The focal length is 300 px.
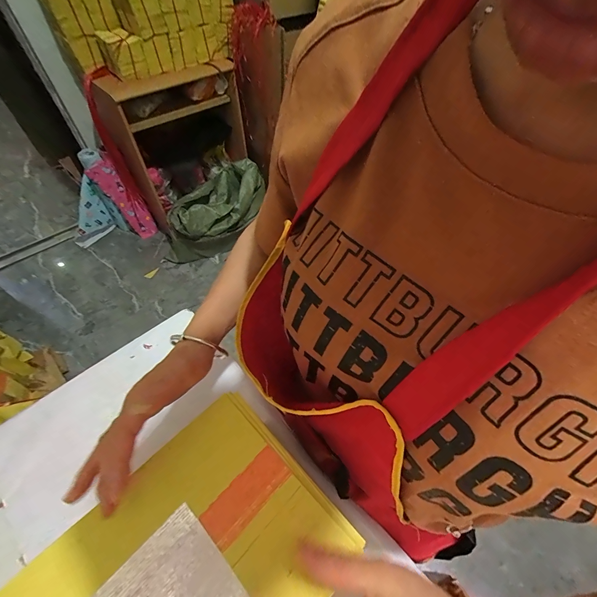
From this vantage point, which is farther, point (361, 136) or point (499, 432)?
point (361, 136)

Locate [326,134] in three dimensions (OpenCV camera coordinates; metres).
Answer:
(0.017, -0.101, 0.184)

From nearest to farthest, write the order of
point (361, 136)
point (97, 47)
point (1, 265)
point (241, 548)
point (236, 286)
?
point (361, 136), point (241, 548), point (236, 286), point (97, 47), point (1, 265)

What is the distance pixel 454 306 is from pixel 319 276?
0.240 feet

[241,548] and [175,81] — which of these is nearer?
[241,548]

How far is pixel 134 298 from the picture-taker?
1656 millimetres

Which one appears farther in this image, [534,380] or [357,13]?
[357,13]

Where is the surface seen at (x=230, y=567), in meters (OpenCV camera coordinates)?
(-0.048, 0.189, 0.212)

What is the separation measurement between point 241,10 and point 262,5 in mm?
148

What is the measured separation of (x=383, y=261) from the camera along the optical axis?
0.542 feet

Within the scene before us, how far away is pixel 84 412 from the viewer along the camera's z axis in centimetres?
41.4

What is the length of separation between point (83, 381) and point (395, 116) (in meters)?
0.51

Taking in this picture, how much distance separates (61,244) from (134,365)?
194.3cm

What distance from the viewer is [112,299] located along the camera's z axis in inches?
64.56

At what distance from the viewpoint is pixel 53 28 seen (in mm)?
1366

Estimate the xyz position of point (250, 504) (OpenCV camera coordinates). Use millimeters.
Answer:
(-37, 158, 232)

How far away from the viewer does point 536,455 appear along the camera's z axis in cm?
12.6

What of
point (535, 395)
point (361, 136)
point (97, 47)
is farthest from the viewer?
point (97, 47)

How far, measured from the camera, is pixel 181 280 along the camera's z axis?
5.698ft

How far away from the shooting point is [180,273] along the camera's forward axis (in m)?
1.77

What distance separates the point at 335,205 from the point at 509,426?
0.454 ft

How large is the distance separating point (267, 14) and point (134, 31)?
1.935 feet

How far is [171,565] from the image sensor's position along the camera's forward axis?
0.21 metres
